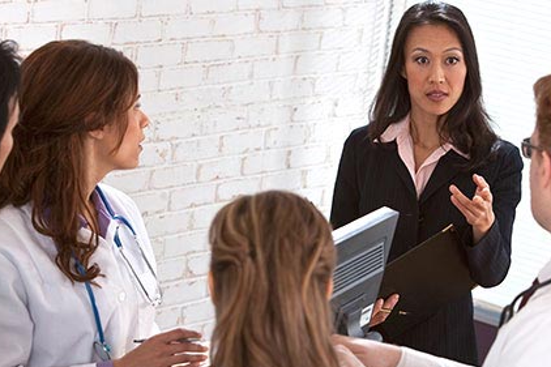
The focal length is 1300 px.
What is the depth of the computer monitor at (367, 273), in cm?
248.2
